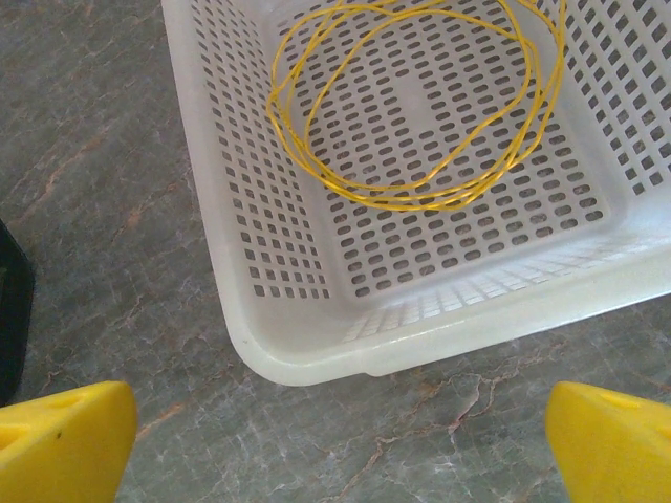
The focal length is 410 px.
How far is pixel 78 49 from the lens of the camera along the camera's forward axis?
43.0cm

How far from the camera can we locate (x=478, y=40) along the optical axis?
0.31 metres

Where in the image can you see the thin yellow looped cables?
(414, 197)

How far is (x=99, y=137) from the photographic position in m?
0.40

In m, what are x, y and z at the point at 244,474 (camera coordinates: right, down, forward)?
(-0.068, 0.162, 0.290)

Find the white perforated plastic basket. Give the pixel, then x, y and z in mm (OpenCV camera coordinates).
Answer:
(194, 157), at (-81, -50, 228)

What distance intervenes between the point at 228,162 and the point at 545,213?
8.03 inches

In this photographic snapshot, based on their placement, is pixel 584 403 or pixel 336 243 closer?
pixel 584 403

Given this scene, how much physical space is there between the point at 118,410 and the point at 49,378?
34.3 centimetres

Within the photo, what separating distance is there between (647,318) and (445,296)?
127 mm

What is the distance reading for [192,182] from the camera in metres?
0.35

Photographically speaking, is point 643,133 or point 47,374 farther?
point 47,374

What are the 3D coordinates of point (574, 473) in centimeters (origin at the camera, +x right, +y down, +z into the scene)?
(4.9, 4.7, 8.5)

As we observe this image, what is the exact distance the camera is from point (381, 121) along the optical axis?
12.29 inches

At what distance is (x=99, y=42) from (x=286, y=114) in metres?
0.26

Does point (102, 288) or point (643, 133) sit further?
point (102, 288)

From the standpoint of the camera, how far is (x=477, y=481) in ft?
0.82

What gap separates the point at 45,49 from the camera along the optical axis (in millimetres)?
444

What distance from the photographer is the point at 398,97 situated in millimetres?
312
